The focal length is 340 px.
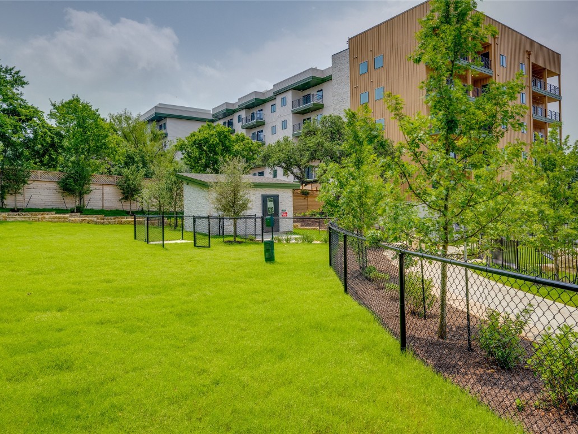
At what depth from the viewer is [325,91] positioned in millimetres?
40038

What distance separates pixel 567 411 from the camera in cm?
297

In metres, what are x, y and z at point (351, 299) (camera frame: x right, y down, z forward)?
(1.28, 1.70, 6.84)

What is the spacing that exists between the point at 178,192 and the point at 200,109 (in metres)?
37.8

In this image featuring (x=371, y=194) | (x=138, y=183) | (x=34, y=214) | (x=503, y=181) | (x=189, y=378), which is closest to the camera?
(x=189, y=378)

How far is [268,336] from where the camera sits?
496cm

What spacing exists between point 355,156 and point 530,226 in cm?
521

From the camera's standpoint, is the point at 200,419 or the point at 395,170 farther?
the point at 395,170

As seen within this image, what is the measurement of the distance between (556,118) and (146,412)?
4849 cm

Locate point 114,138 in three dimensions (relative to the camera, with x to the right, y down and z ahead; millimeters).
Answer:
(-20891, -9353, 40639)

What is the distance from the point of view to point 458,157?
489cm

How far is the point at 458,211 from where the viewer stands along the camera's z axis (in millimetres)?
4647

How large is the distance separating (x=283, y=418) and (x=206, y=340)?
83.9 inches

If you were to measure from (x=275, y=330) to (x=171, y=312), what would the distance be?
6.99ft

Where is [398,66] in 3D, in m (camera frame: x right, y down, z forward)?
(9.60, -13.14, 29.22)

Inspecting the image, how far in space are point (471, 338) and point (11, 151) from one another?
32.3 m

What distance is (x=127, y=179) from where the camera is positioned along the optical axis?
30.1 meters

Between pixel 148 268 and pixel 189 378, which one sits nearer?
pixel 189 378

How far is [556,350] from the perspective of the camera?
3200 mm

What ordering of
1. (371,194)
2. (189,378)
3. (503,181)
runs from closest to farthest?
1. (189,378)
2. (503,181)
3. (371,194)

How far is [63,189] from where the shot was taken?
2770 centimetres

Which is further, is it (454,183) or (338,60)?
(338,60)

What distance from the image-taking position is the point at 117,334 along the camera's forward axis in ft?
16.8
